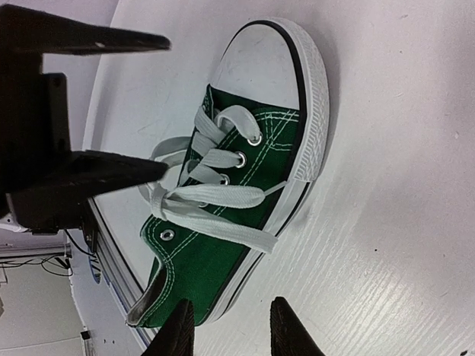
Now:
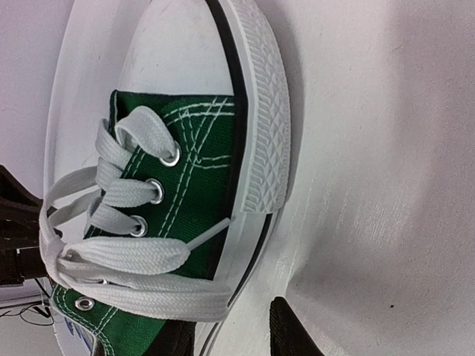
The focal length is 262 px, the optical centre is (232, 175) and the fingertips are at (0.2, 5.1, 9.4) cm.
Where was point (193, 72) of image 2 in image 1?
[276, 91]
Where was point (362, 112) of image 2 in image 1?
[372, 130]
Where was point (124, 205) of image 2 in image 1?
[218, 166]
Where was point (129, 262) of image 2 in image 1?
[228, 200]
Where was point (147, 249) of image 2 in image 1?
[241, 191]
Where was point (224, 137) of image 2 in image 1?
[291, 133]
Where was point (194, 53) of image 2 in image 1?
[278, 79]
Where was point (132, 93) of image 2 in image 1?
[228, 93]
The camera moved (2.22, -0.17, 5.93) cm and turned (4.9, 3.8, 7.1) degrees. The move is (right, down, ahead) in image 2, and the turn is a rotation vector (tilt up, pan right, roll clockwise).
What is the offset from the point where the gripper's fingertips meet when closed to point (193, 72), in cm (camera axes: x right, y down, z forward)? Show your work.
Match in image 1: (276, 91)
Lens distortion: small
Without the rotation = (276, 91) rotated by (-4.9, -3.8, -7.1) degrees = (249, 112)
Disparity in x = 249 - 193 = 56 px
Pixels from centre = 249 - 232 = 17 px
Depth = (focal length · move right - pixels from centre · move ahead) / disparity = (262 · 2.22 - 17 · 5.93) / 56 = (581.64 - 100.81) / 56 = 480.83 / 56 = 8.6 cm
Right of the camera ≈ -1.3 cm
Down from the camera ≈ -3.6 cm
From the fingertips = (right, down, depth) - fingertips = (-1.3, -3.6, 8.6) - (0.2, 5.1, 9.4) = (-1.5, -8.7, -0.8) cm
If I closed now, would that point be between the fingertips? no
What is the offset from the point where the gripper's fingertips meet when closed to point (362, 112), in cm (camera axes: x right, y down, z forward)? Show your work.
Match in image 1: (372, 130)
Lens distortion: too large to triangulate
Depth by eye ≈ 8.0 cm
Right of the camera ≈ 4.4 cm
Down from the camera ≈ -2.1 cm
From the fingertips = (right, down, depth) - fingertips = (4.4, -2.1, 8.0) - (0.2, 5.1, 9.4) = (4.2, -7.2, -1.4) cm
If I closed now, would that point be between the fingertips? no
